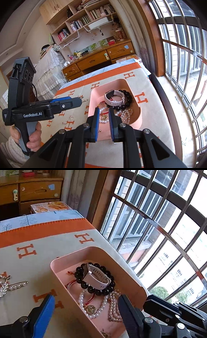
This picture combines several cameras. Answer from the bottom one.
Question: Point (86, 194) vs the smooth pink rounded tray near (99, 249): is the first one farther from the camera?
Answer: Yes.

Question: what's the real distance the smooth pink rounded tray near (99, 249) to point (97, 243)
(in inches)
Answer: 3 inches.

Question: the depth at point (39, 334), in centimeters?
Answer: 6 centimeters.

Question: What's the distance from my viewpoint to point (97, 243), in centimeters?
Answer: 36 centimeters.

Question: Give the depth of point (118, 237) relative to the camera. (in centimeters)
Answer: 146 centimeters.

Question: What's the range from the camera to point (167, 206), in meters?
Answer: 0.51 meters.

